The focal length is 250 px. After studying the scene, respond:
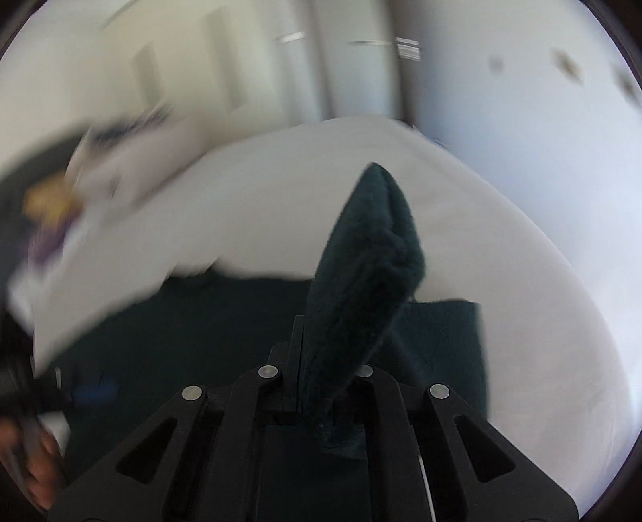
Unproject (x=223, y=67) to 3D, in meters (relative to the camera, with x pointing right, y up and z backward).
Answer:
(-0.790, 1.615, -1.511)

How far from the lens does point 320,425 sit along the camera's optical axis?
0.07m

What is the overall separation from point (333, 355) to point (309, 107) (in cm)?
238.3

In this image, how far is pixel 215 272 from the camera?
0.39m

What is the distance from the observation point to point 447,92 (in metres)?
1.12

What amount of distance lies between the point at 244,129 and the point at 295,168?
5.055 ft

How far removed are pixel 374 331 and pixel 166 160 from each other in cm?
137.6

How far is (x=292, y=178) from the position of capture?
622mm

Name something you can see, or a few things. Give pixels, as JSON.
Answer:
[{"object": "cloth", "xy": [201, 329]}, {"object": "bed", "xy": [502, 249]}]

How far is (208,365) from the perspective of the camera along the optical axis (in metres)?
0.26

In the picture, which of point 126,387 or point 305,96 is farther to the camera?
point 305,96

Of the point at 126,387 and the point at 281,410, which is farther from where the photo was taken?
the point at 126,387

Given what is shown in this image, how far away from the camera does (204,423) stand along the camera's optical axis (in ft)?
0.19

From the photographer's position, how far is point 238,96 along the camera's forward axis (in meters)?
1.67

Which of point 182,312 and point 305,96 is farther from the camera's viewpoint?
point 305,96

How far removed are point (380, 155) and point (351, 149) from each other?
4.85 inches

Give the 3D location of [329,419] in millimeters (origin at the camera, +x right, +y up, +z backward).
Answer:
(4, -55, -71)

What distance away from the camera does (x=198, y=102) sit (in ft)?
5.49
